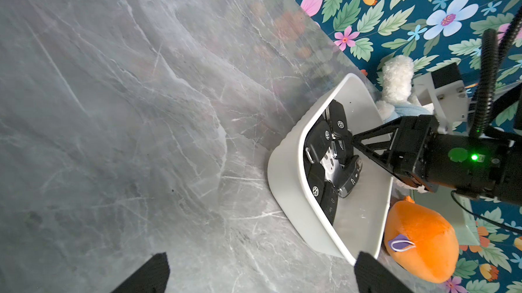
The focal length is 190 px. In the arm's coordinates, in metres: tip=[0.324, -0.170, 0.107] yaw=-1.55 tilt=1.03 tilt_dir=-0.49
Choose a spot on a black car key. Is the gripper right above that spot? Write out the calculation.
Black car key: pixel (318, 138)
Going straight down, the gripper lands at: (194, 252)
Offset right in the picture ≈ 0.133 m
Offset up in the picture ≈ 0.122 m
Picture right, in the arm's axes = (cos(yaw), sin(yaw)) = (cos(-1.55), sin(-1.55)) = (0.021, -1.000)
Picture up, in the arm's axes = (-sin(yaw), cos(yaw)) = (1.000, 0.021)
Move = offset right · picture right + offset up · picture up = 0.133 · (0.021, -1.000) + 0.122 · (1.000, 0.021) = (0.125, -0.130) m
Goal = tip + move = (0.324, -0.170) + (0.125, -0.130) = (0.449, -0.300) m
Distance to move = √(0.125² + (-0.130)²) = 0.180 m
Lined up (within 0.02 m)? 0.180 ≥ 0.02, so no
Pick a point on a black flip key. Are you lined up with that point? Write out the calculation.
Black flip key: pixel (316, 176)
Going straight down, the gripper lands at: (194, 252)
Offset right in the picture ≈ 0.142 m
Offset up in the picture ≈ 0.080 m
Picture right, in the arm's axes = (cos(yaw), sin(yaw)) = (cos(-1.55), sin(-1.55)) = (0.021, -1.000)
Picture up, in the arm's axes = (-sin(yaw), cos(yaw)) = (1.000, 0.021)
Move = offset right · picture right + offset up · picture up = 0.142 · (0.021, -1.000) + 0.080 · (1.000, 0.021) = (0.083, -0.140) m
Goal = tip + move = (0.324, -0.170) + (0.083, -0.140) = (0.407, -0.310) m
Distance to move = √(0.083² + (-0.140)²) = 0.163 m
Lined up (within 0.02 m)? 0.163 ≥ 0.02, so no
